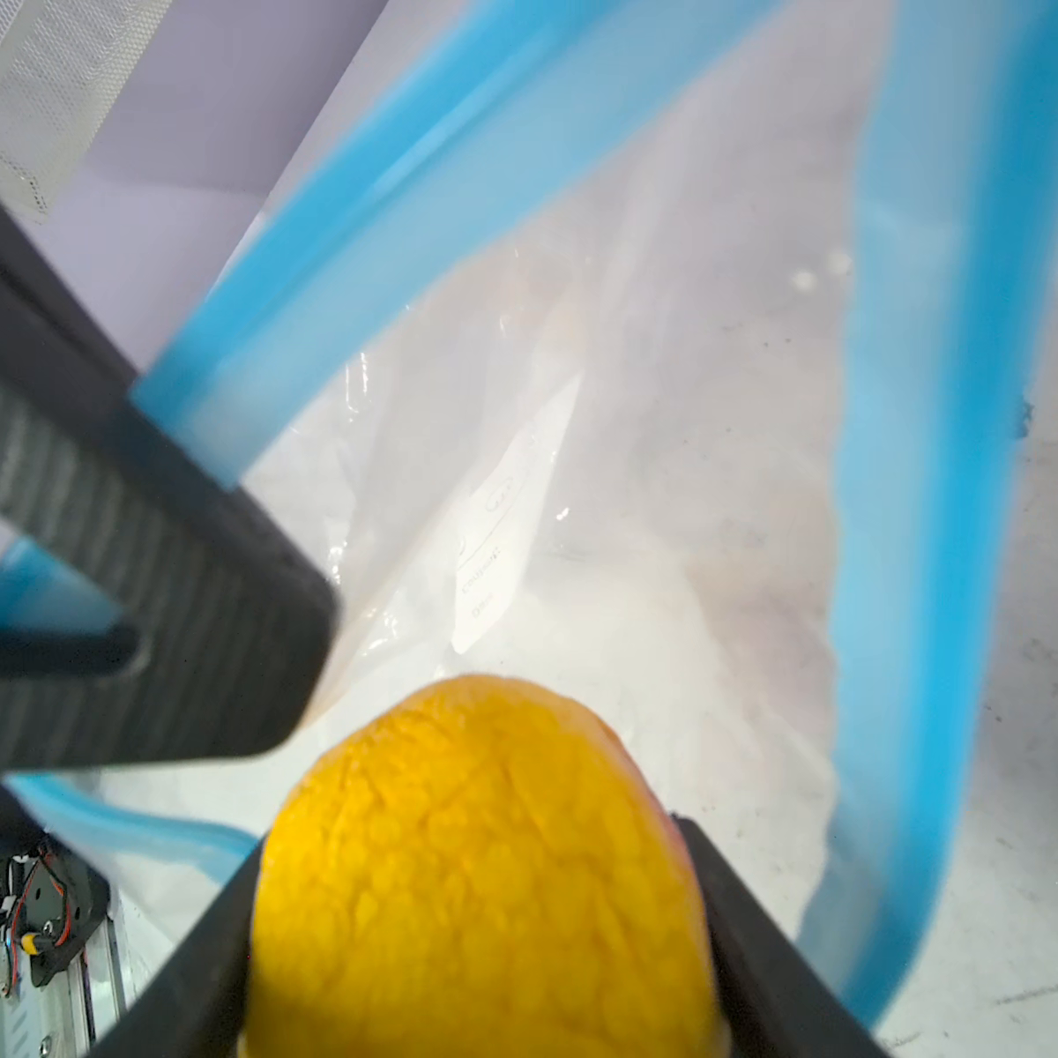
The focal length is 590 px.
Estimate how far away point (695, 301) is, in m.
0.239
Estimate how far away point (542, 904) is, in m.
0.062
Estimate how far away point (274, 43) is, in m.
0.487
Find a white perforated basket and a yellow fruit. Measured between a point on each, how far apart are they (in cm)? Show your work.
White perforated basket: pixel (19, 71), depth ≈ 32.2 cm
Yellow fruit: pixel (478, 912), depth ≈ 6.2 cm
Gap in the image plane ≈ 36.2 cm
Depth gap = 32.2 − 6.2 = 26.0 cm
Total distance = √(gap in the image plane² + depth gap²) = √(36.2² + 26.0²) = 44.6 cm
